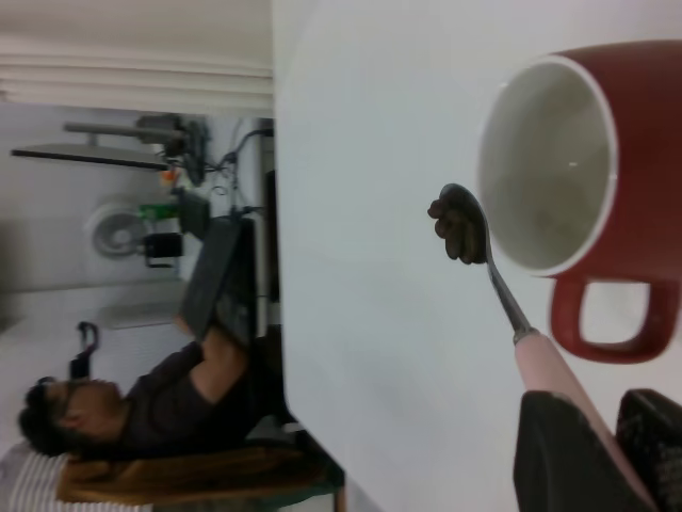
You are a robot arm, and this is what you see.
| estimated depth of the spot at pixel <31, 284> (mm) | 2528 |
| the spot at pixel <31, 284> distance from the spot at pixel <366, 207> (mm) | 2289 |
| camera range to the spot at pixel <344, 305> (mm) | 656 |
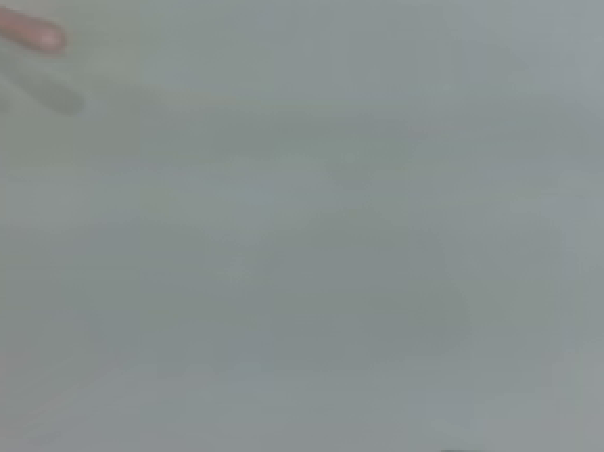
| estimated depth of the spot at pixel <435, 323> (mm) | 504 |
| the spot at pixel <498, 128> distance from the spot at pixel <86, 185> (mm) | 177 |
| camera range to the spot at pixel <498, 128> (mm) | 548 |
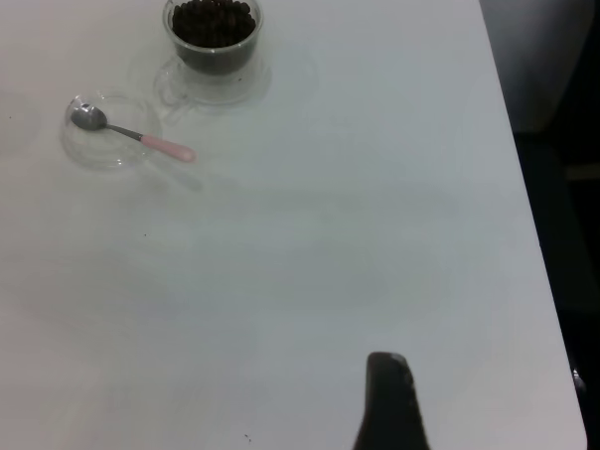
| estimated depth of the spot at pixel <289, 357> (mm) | 470 |
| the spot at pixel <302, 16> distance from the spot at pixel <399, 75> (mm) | 127 |
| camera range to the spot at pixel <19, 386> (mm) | 447 |
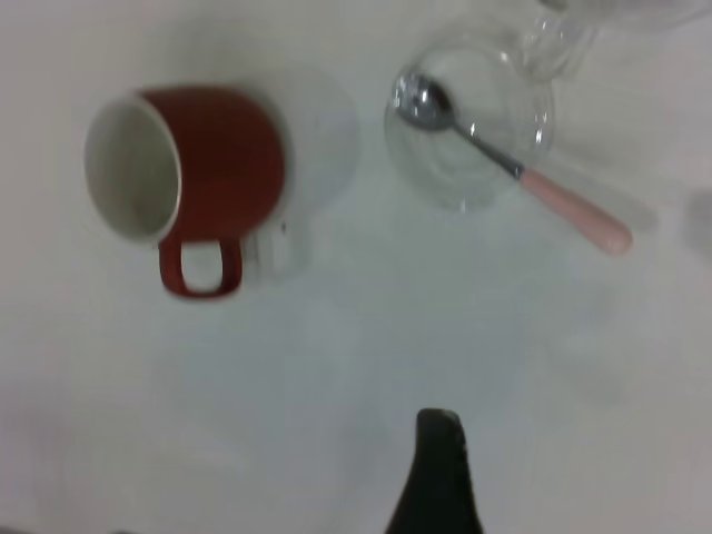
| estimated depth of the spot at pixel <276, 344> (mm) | 457 |
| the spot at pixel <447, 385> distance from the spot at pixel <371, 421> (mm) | 62 |
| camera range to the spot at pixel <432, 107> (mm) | 360 |
